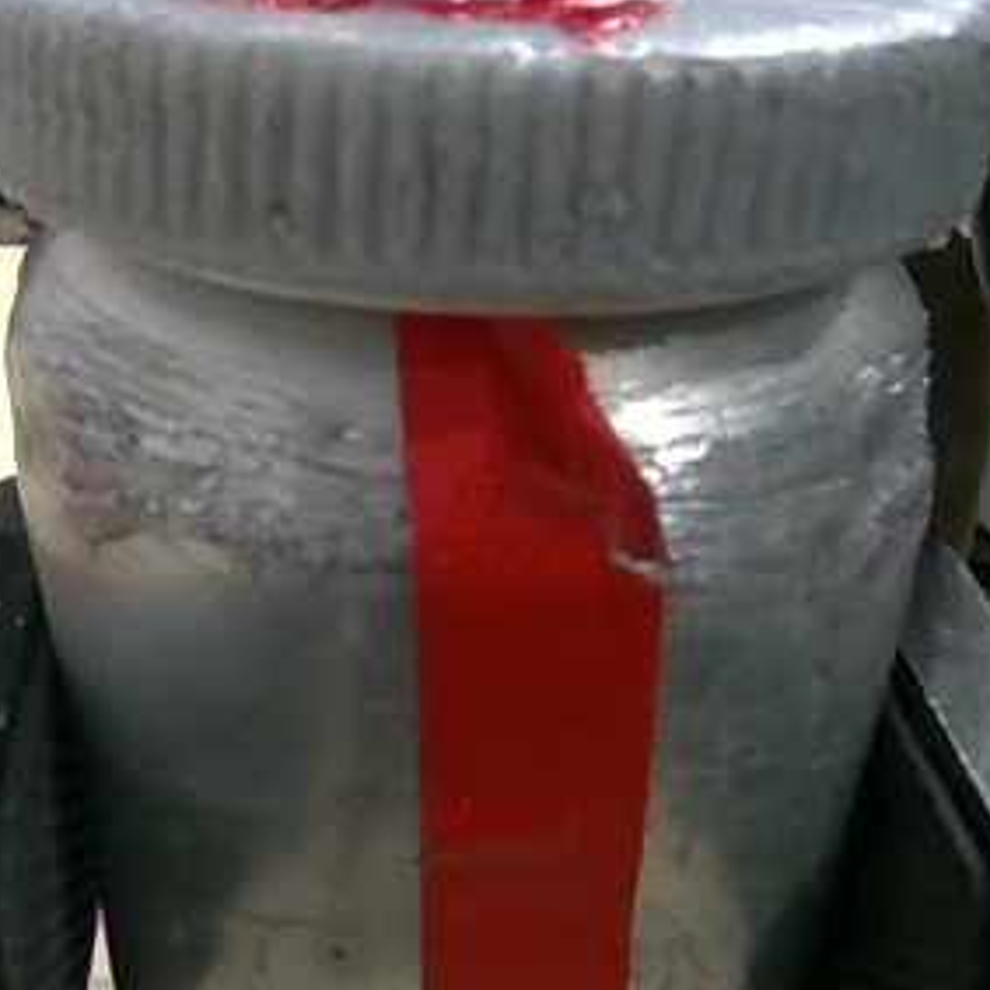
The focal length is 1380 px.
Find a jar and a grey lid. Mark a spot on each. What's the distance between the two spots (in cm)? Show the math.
Jar: at (302, 180), depth ≈ 5.4 cm
Grey lid: at (785, 127), depth ≈ 5.4 cm
Offset in the image plane ≈ 1.9 cm
Depth offset = 5.4 - 5.4 = 0.0 cm
Total distance = sqrt(offset in the image plane^2 + depth offset^2) = sqrt(1.9^2 + 0.0^2) = 1.9 cm
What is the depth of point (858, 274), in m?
0.061
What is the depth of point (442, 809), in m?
0.060
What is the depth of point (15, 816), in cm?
6.4
